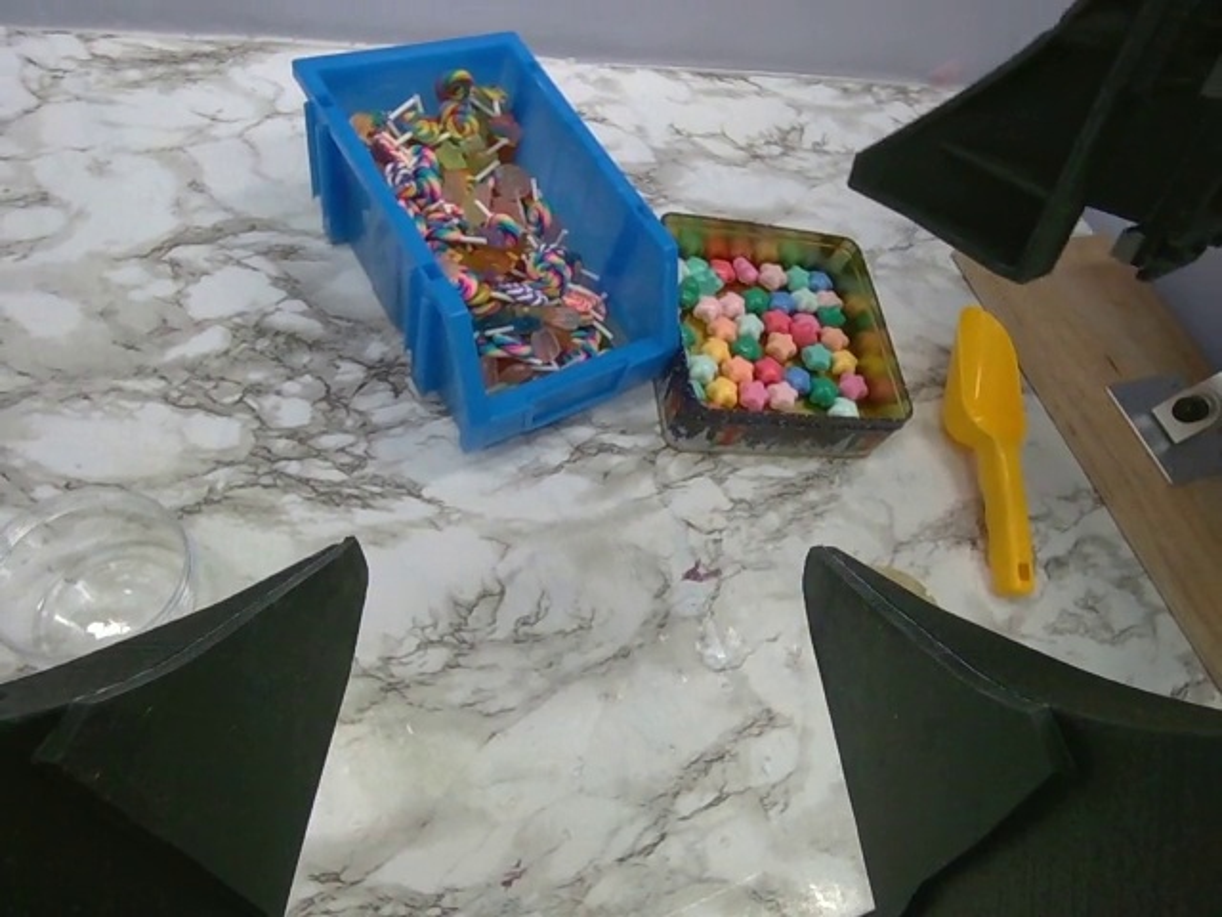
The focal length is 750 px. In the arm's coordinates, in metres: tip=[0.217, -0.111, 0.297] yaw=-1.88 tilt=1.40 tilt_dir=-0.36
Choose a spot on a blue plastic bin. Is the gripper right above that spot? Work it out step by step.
Blue plastic bin: pixel (617, 234)
Where the gripper would land: (459, 766)
Offset right in the image ≈ 0.061 m
Offset up in the image ≈ 0.309 m
Image right, in the arm's axes = (cos(yaw), sin(yaw)) = (cos(-1.88), sin(-1.88)) = (-0.304, -0.953)
Image up, in the arm's axes = (-sin(yaw), cos(yaw)) = (0.953, -0.304)
Move = offset right · image right + offset up · image up = 0.061 · (-0.304, -0.953) + 0.309 · (0.953, -0.304) = (0.276, -0.152) m
New position = tip + move = (0.217, -0.111) + (0.276, -0.152) = (0.493, -0.263) m
Length of the move = √(0.276² + (-0.152)²) = 0.315 m
Lined up (within 0.02 m)? 0.315 ≥ 0.02, so no
